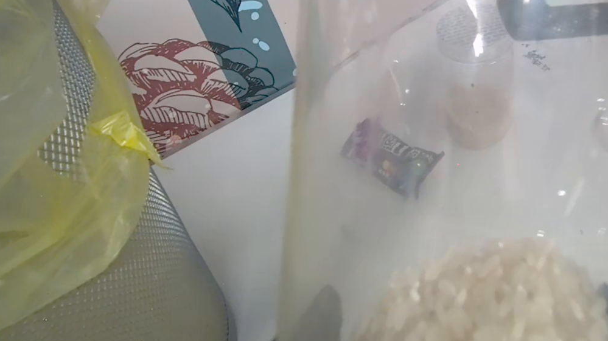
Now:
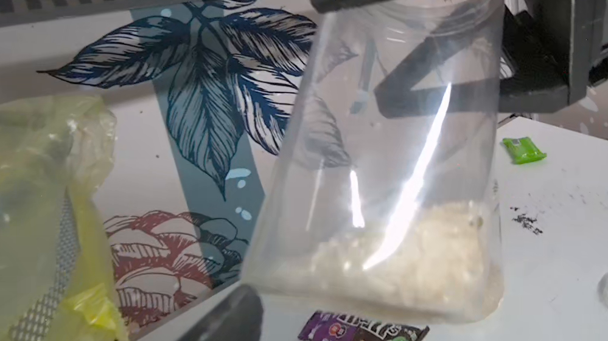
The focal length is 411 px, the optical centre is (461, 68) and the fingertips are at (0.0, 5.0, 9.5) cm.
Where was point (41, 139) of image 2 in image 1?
out of view
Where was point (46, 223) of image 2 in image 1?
[42, 54]
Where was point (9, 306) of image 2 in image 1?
[28, 132]
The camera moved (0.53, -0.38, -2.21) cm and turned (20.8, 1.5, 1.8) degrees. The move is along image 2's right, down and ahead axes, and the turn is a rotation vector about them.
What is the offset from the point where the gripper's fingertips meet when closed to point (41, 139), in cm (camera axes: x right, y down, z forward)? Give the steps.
Match in image 1: out of view, so can't triangulate
Depth by eye: about 17.6 cm
Right of the camera: about -18.1 cm
Down from the camera: about 2.9 cm
From the fingertips = (right, down, depth) - fingertips = (-18.1, 2.9, 17.6) - (0.0, 5.0, 9.5) = (-18.1, -2.1, 8.1) cm
Would closing now pinch that exact spot? no
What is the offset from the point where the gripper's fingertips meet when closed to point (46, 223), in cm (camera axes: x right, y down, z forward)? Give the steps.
Match in image 1: (42, 54)
Lens distortion: small
Corrected for the turn = (42, 54) rotated by (-20.8, -1.5, -1.8) degrees = (-6, 225)
Parallax in x = -6 - 46 = -52 px
Pixels from centre = -6 - 461 = -467 px
Depth = (focal length * move right - pixels from centre * move ahead) / parallax = (411 * 0.53 - (-467) * (-2.21)) / (-52) = (217.83 - 1032.07) / (-52) = -814.24 / (-52) = 15.7 cm
Right of the camera: about -15.9 cm
Down from the camera: about 5.5 cm
From the fingertips = (right, down, depth) - fingertips = (-15.9, 5.5, 15.7) - (0.0, 5.0, 9.5) = (-15.9, 0.5, 6.2) cm
Would closing now pinch that exact spot? no
